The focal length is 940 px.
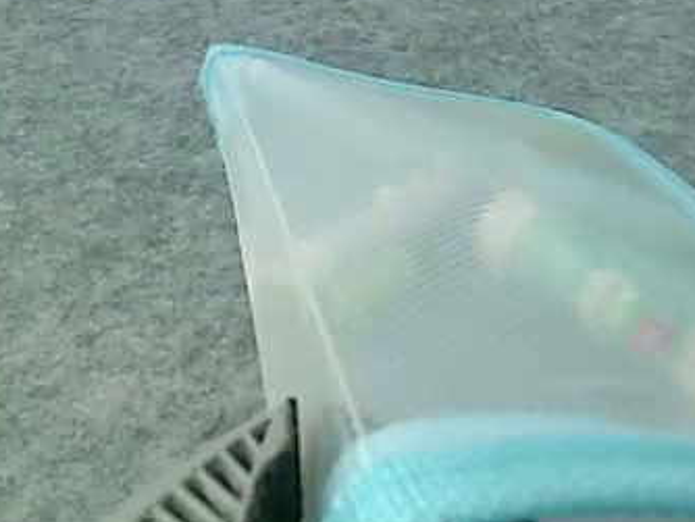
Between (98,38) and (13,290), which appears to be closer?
(13,290)

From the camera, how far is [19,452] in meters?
0.226

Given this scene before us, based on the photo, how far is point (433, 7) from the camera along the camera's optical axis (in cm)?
34.3

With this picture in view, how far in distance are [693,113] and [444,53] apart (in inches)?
3.39

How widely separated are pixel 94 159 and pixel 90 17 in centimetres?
7.6

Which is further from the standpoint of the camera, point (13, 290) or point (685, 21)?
point (685, 21)

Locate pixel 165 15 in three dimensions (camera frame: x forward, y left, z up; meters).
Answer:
(0.343, 0.065, 0.088)

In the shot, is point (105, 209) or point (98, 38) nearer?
point (105, 209)

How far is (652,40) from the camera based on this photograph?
0.326 meters

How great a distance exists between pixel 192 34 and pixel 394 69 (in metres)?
0.073

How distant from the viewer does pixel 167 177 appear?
28.6 centimetres

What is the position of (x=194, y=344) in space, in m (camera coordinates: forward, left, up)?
(0.245, 0.039, -0.022)

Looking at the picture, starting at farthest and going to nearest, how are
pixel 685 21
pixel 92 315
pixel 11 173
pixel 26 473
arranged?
1. pixel 685 21
2. pixel 11 173
3. pixel 92 315
4. pixel 26 473

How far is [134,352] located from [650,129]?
0.564 feet

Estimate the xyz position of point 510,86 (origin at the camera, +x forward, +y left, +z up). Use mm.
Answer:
(312, -55, 58)

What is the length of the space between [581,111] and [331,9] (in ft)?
0.332

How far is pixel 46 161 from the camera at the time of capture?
292 mm

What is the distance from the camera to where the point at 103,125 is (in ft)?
0.993

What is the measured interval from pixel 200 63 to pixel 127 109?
3.2cm

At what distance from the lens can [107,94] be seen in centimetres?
31.3

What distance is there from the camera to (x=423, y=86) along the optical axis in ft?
1.021

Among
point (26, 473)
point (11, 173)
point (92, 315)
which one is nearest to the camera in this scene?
point (26, 473)

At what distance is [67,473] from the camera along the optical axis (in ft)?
0.727
